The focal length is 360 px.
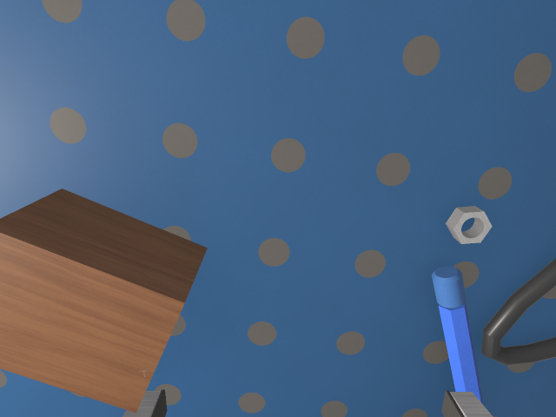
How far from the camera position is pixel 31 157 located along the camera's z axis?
0.100 m

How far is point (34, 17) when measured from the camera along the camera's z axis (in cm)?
8.9

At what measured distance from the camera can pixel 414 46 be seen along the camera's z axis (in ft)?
0.301

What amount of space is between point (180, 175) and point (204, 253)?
0.078 feet

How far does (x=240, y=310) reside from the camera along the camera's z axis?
11.7 centimetres

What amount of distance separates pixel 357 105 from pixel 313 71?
0.015 meters

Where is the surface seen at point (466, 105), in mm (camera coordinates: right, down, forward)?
(50, -28, 97)

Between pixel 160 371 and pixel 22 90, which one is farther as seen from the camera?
pixel 160 371

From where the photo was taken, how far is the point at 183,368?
124 mm

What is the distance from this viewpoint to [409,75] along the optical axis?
94 millimetres

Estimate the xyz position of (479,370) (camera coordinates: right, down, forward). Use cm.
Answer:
(7.0, 5.7, 12.6)

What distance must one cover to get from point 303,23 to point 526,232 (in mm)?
89

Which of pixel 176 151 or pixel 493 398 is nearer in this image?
pixel 176 151

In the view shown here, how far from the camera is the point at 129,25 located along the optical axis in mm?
90

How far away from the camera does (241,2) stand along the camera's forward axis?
88 mm

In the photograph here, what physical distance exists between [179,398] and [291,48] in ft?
0.396

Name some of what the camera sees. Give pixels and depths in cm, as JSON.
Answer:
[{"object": "block", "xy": [89, 296], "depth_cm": 8.1}, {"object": "nut", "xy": [476, 228], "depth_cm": 10.6}, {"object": "pencil", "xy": [457, 328], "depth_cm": 11.0}]

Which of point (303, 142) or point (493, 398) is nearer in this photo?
point (303, 142)
